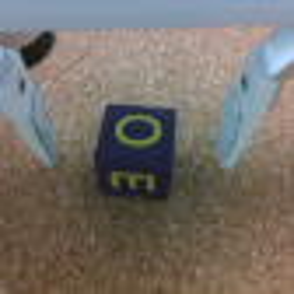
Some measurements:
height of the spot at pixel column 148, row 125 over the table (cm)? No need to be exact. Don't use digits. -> four centimetres
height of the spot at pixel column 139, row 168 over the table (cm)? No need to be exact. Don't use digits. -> three centimetres
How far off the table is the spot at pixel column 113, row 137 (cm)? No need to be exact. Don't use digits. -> three centimetres
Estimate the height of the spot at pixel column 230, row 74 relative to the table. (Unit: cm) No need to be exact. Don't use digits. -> zero centimetres
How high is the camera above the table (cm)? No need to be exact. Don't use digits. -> seventeen centimetres
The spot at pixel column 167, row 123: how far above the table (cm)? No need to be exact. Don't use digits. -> four centimetres
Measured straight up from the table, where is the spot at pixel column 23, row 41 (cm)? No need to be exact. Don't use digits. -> two centimetres
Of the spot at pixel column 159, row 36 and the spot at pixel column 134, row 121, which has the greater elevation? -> the spot at pixel column 134, row 121
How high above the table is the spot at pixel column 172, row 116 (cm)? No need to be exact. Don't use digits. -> four centimetres
